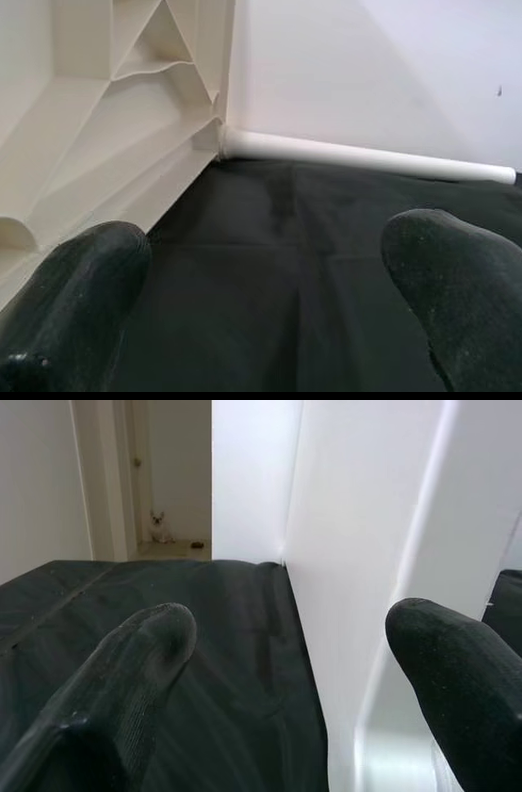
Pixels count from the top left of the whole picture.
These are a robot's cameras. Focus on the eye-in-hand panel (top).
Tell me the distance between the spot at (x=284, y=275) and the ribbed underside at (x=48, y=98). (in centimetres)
around 17.5 cm
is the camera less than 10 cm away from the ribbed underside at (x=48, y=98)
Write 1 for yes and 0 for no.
0
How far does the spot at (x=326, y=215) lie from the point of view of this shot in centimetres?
around 39.0 cm
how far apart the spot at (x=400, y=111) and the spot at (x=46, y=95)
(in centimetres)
around 48.4 cm
